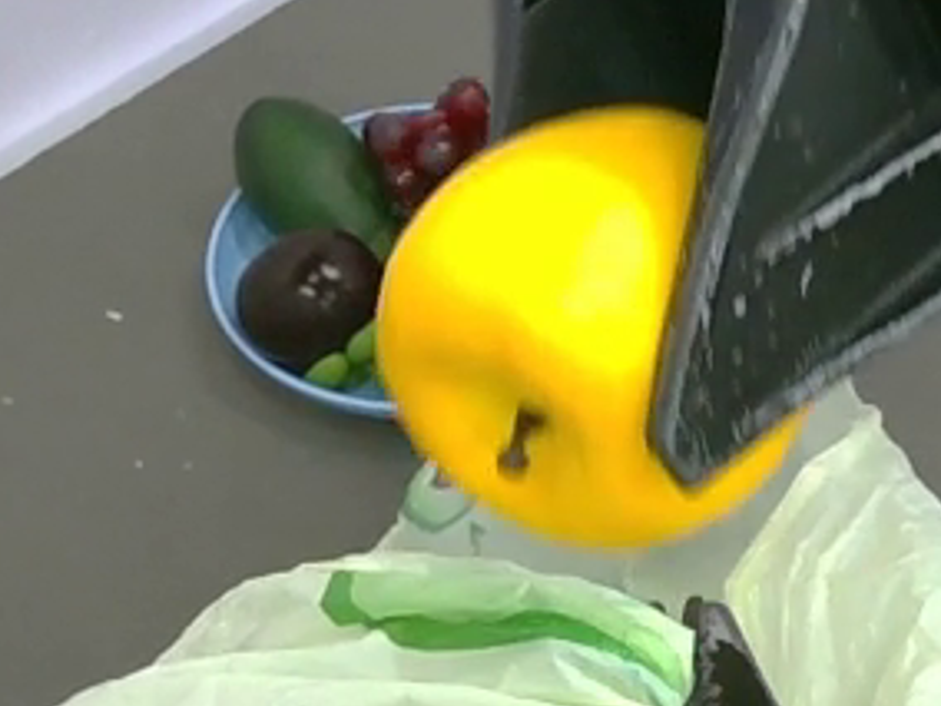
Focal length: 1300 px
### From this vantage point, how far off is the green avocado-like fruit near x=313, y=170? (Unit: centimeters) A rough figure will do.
around 58cm

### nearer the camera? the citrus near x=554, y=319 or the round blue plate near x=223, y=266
the citrus

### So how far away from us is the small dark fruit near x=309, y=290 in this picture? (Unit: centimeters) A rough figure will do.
around 53cm

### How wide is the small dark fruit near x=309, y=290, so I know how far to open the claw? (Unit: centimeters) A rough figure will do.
around 6cm

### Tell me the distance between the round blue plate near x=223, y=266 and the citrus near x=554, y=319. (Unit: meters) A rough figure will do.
around 0.44m

